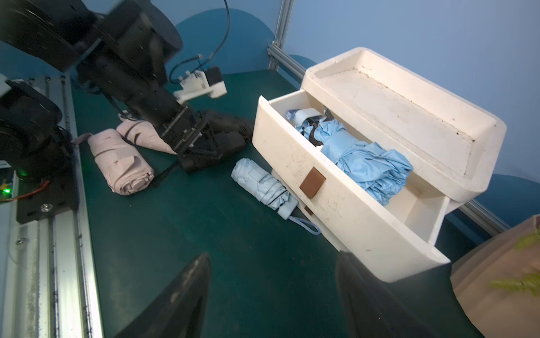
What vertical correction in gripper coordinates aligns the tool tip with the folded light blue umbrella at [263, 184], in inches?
5.5in down
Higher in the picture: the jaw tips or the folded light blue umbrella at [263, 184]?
the folded light blue umbrella at [263, 184]
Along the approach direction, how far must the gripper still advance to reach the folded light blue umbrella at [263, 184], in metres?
approximately 0.285m
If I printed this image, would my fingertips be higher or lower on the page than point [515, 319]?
higher
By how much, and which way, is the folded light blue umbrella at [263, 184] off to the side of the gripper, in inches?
0.7in to the left
